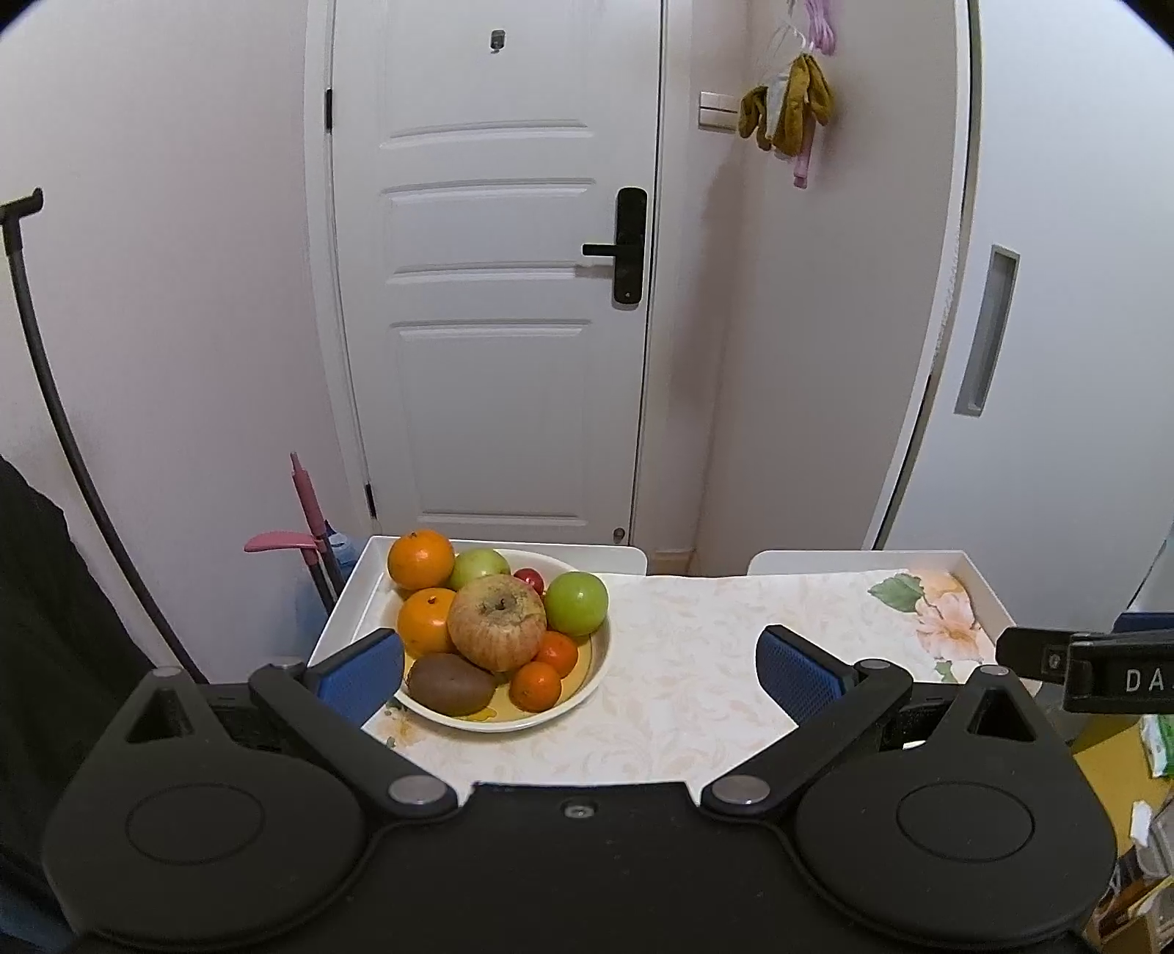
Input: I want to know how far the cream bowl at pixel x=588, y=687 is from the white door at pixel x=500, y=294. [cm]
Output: 108.1
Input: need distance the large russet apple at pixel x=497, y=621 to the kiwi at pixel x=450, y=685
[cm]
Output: 6.3
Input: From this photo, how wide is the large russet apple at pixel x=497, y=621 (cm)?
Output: 7.1
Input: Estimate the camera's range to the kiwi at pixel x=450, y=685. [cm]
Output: 38.1
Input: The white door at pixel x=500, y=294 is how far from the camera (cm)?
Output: 123.7
